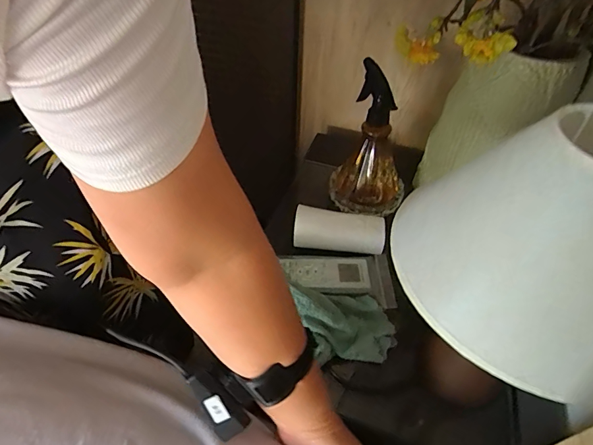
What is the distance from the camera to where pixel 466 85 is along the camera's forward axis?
1.708 ft

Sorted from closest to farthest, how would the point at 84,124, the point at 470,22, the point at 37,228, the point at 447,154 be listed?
the point at 84,124, the point at 470,22, the point at 37,228, the point at 447,154

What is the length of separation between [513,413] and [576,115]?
31.7cm

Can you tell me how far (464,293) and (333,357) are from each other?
0.227m

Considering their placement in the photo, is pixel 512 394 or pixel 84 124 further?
pixel 512 394

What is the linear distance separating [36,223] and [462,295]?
1.539ft

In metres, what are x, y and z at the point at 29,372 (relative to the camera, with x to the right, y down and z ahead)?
(-0.284, 0.160, 0.428)

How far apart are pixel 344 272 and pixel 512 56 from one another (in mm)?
316

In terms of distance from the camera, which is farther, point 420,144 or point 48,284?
point 420,144

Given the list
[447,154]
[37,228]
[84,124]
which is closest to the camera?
[84,124]

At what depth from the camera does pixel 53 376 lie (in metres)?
0.427

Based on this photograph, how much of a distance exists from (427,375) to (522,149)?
0.303 m

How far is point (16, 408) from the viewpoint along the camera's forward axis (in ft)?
1.261

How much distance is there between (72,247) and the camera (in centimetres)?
49.5

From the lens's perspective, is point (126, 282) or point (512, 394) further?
point (126, 282)

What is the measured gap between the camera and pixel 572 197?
0.229 meters

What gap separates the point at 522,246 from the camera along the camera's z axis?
0.252 meters

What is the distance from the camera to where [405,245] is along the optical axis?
1.041ft

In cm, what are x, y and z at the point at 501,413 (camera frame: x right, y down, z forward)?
(21.6, 20.2, 42.5)

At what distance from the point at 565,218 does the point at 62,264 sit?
52.6 cm

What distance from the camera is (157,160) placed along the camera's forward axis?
0.195m

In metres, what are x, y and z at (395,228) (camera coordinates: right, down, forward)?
(0.083, 0.005, 0.336)

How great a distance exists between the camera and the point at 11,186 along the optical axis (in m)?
0.450
